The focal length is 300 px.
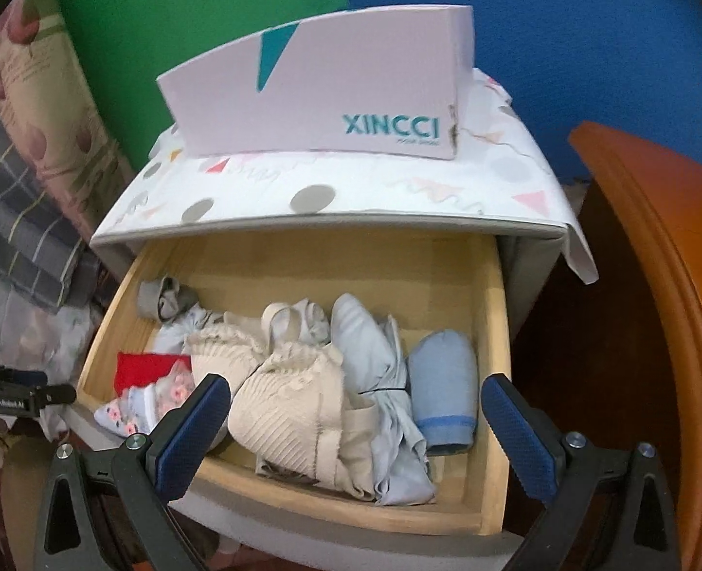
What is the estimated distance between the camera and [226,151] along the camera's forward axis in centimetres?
27.5

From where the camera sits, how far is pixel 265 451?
0.167 m

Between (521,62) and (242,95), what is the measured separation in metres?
0.468

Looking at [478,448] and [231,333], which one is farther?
[231,333]

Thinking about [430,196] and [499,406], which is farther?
[430,196]

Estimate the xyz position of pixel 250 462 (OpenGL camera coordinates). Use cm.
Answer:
(-9.4, -16.4, -23.4)

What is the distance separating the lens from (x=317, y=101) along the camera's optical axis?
0.197m

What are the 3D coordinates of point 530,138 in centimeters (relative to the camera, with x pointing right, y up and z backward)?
(16.6, 13.7, -21.9)

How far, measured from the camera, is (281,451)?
16.5 centimetres

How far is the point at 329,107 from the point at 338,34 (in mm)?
62

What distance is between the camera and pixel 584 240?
165 mm

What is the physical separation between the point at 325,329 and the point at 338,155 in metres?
0.148

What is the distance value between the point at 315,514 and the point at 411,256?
0.893 ft

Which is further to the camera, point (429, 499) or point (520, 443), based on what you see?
point (429, 499)

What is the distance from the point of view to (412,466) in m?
0.175

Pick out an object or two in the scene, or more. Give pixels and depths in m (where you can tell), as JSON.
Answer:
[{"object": "wooden drawer", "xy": [496, 322], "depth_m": 0.195}, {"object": "grey ribbed garment", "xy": [162, 293], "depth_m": 0.291}, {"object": "pale blue crumpled garment", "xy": [372, 347], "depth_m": 0.223}, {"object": "red garment", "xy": [144, 367], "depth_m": 0.227}, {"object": "beige ribbed bra", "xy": [283, 396]}, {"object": "white XINCCI box", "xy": [319, 104], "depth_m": 0.200}]

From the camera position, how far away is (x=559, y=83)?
0.349 metres

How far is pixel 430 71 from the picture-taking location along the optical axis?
0.149m
